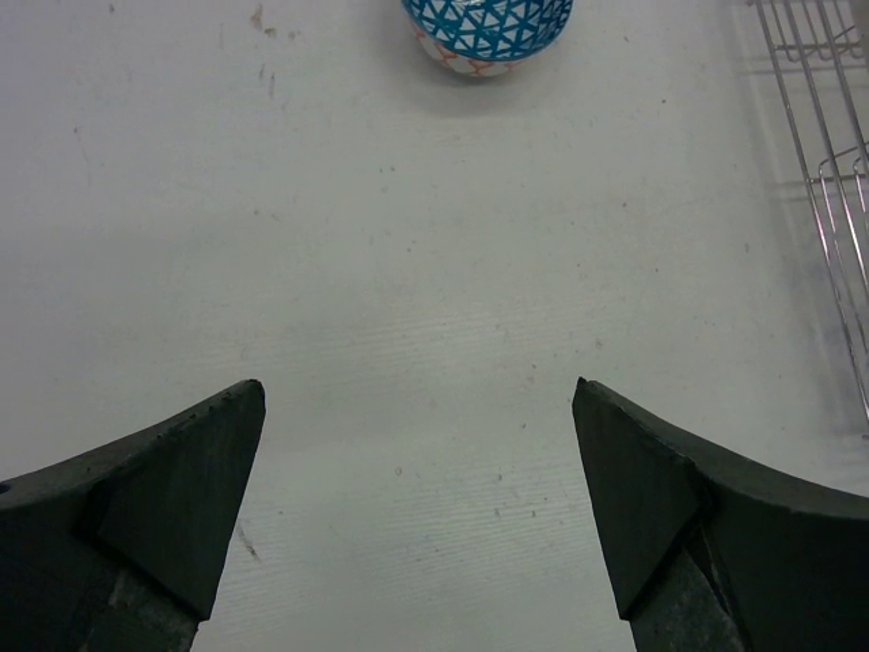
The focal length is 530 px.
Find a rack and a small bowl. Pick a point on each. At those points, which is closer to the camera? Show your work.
Rack: at (812, 40), depth ~ 44.1 cm
Small bowl: at (478, 37), depth ~ 38.1 cm
Depths: 38.1 < 44.1
Closer to the camera: small bowl
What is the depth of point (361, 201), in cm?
35.8
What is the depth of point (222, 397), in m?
0.129
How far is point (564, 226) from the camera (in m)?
0.378
